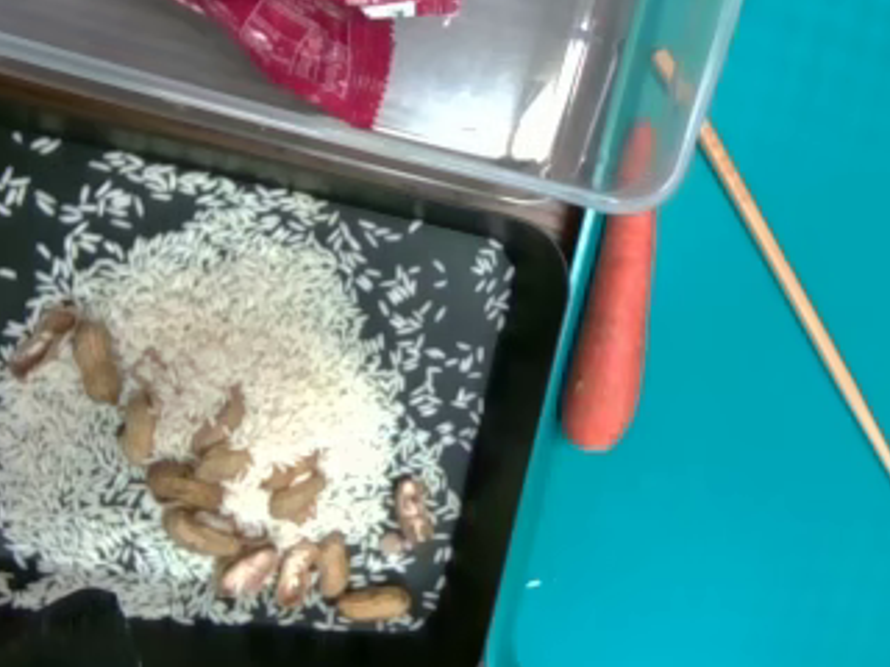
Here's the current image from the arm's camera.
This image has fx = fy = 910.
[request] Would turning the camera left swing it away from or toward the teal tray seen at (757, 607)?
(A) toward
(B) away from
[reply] (B) away from
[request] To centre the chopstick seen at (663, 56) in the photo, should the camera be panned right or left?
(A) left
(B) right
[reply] (B) right
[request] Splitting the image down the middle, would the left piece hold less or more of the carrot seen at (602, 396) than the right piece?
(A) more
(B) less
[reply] (B) less
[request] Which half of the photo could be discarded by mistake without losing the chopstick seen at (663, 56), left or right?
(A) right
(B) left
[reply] (B) left
